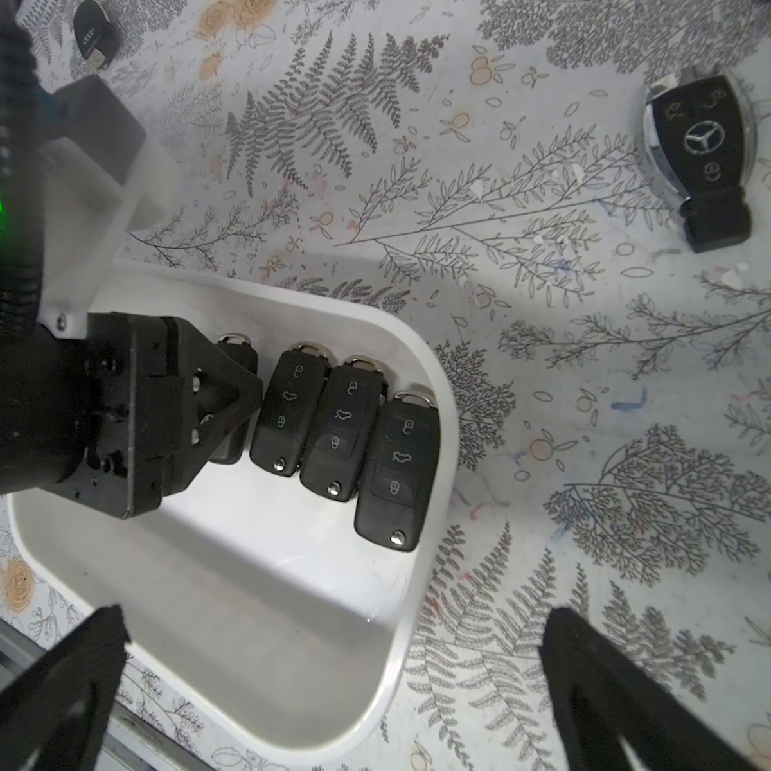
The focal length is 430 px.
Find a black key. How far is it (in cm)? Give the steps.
Pixel: (345, 416)
Edges: (312, 418), (368, 435)
Apparent size = √((368 − 312)² + (435 − 418)²) = 59 px
Actual size ≈ 3.1 cm
Depth = focal length × actual size / apparent size = 430 × 3.1 / 59 = 22.6 cm
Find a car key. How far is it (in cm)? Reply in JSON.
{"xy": [400, 467], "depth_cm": 20.2}
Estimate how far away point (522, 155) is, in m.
0.22
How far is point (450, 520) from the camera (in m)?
0.21
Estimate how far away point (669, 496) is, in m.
0.17
